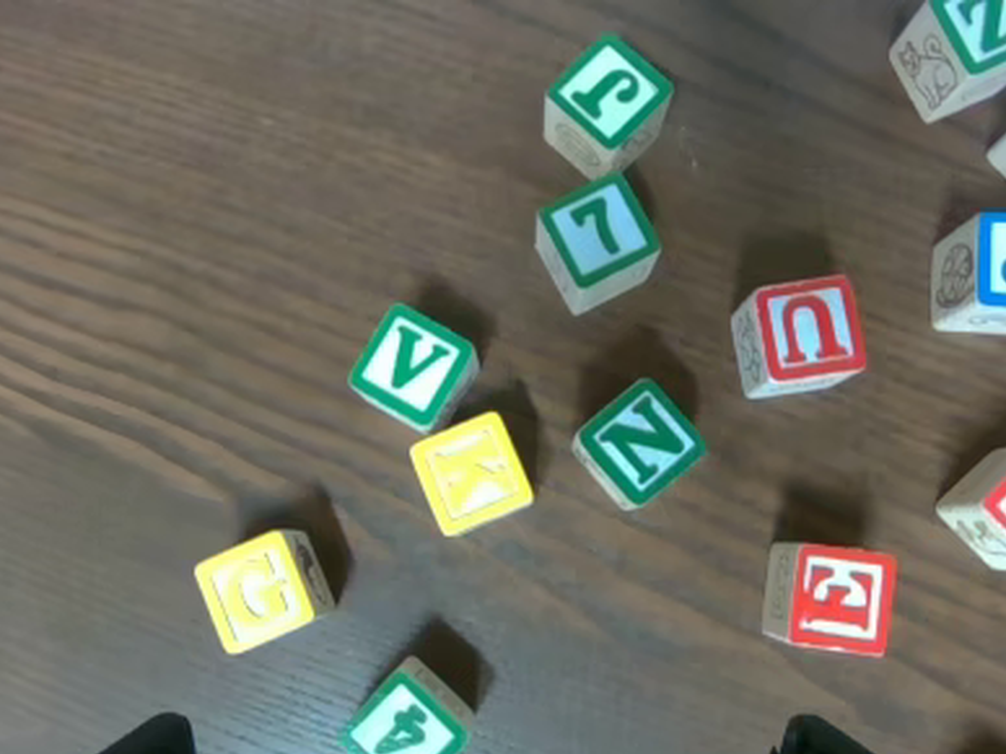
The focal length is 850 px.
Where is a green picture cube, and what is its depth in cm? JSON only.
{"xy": [636, 444], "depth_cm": 25.5}
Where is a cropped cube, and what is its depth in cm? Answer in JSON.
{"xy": [613, 91], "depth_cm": 26.6}
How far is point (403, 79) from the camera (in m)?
0.303
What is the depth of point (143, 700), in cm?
28.8
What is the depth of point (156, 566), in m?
0.291
